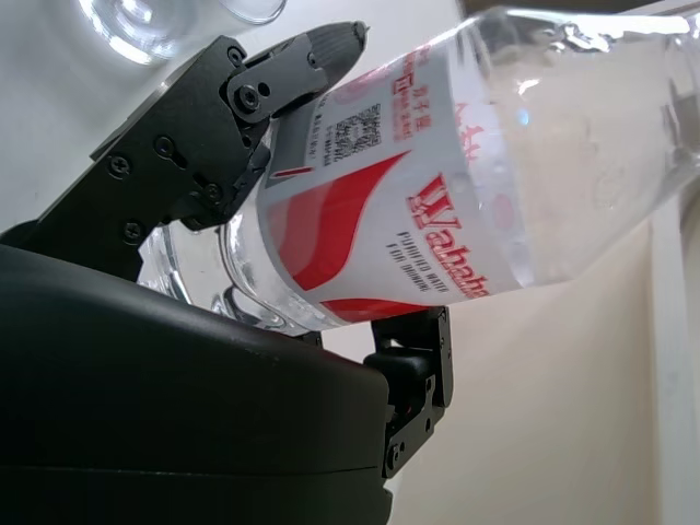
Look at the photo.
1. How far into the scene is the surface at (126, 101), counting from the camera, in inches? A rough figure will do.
10 in
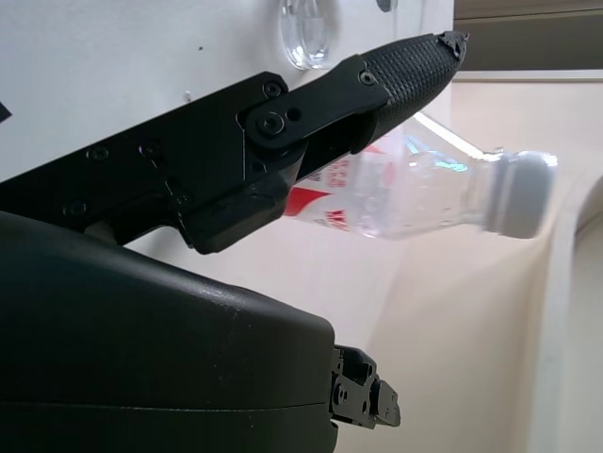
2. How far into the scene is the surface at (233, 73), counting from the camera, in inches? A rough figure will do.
9 in
